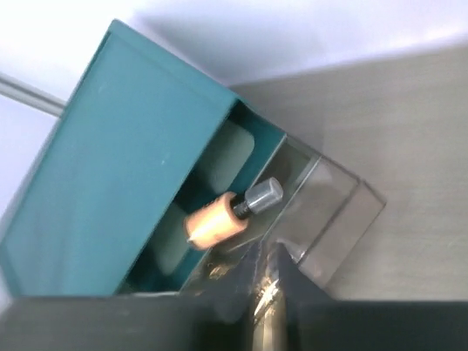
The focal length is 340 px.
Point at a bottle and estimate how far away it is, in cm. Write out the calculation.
Pixel: (224, 218)
Opposite edges: (187, 240), (279, 184)
Apparent span = √((279 − 187)² + (240 − 184)²) = 108 px
Actual span ≈ 9.6 cm
Depth = focal length × actual span / apparent span = 340 × 9.6 / 108 = 30.2 cm
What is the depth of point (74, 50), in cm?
50.0
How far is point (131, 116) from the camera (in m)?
0.32
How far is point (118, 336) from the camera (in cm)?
3.2
